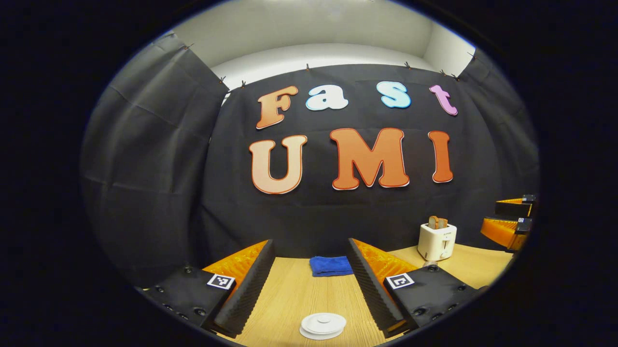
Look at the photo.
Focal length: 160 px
For this image, determine the depth of point [405, 210]. (Unit: cm) 61.4 centimeters
From the camera's point of view, is the folded blue cloth at [331, 266] more than 20 centimeters away? yes
How far is point [187, 243] from me, looking through this camera, in cm? 53.7 centimeters
Please tell me the depth of point [182, 165] as seen from the camera. (Unit: cm) 61.2 centimeters
